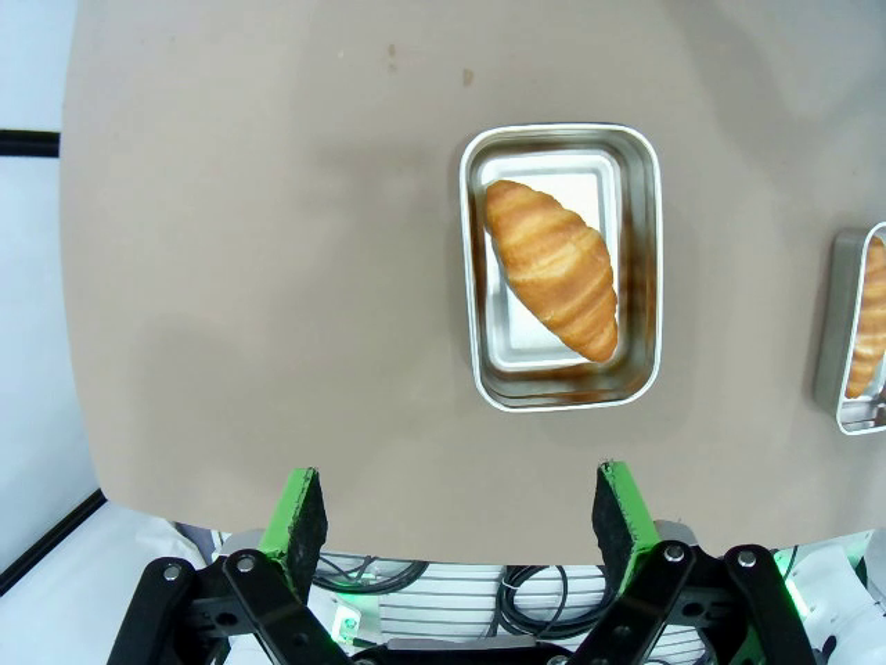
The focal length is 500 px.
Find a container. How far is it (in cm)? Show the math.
Location: (598, 169)
Endpoints: (556, 123), (571, 407)
Apparent size = √((571 − 556)² + (407 − 123)²) = 284 px
Actual size ≈ 19.6 cm
Depth = focal length × actual size ÷ apparent size = 500 × 19.6 ÷ 284 = 34.5 cm
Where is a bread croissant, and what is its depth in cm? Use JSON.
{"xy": [555, 259], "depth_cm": 30.8}
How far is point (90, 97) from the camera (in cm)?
33.2
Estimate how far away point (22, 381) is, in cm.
92.1
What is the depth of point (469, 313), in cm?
33.7
